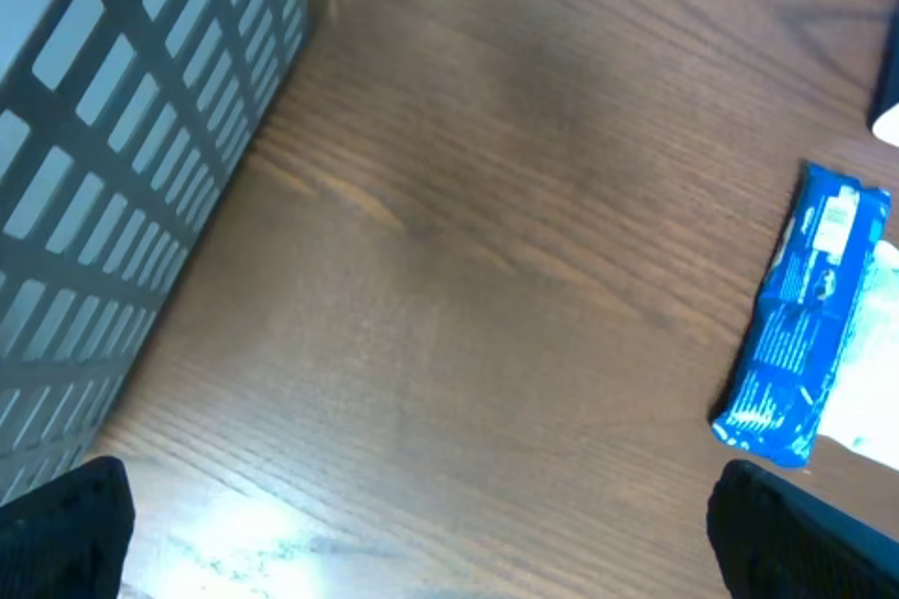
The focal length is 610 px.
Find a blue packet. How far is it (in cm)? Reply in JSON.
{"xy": [764, 425], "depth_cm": 36.3}
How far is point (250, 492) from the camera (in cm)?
34.9
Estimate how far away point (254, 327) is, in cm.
36.3
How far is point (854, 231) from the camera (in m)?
0.379
